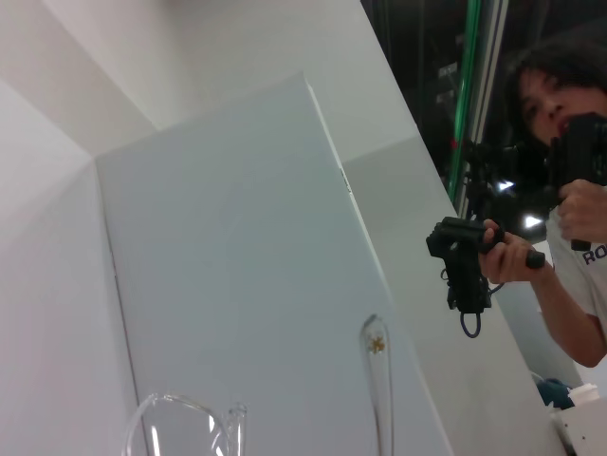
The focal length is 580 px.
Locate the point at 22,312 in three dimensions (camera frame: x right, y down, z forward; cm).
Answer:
(-30.8, 9.0, 65.4)

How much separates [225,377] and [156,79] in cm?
120.8

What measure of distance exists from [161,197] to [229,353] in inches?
11.09

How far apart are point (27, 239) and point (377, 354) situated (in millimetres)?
474

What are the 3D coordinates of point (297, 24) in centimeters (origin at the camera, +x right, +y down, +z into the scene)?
(0.0, -83.5, 233.9)

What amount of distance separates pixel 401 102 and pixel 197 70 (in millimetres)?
835

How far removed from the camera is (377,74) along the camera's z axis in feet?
7.203

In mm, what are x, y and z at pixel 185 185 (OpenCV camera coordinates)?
(-181, -74, 933)

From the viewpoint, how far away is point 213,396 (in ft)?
2.685

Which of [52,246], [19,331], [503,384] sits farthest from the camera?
[503,384]

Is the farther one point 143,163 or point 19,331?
point 143,163

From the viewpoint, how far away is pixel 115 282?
0.904 m

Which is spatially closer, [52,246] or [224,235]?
[52,246]

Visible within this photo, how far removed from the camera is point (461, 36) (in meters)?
5.231

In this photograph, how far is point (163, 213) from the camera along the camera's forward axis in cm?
92.5

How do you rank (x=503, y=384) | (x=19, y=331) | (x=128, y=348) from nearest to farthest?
(x=19, y=331) < (x=128, y=348) < (x=503, y=384)

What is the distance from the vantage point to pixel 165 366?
847mm

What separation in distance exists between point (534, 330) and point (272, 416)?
1.624 m

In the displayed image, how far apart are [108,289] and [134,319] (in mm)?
60

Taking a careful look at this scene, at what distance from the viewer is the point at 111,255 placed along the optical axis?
923 millimetres

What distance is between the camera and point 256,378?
0.813 m

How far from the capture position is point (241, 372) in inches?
32.30

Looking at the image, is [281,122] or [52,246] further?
[281,122]
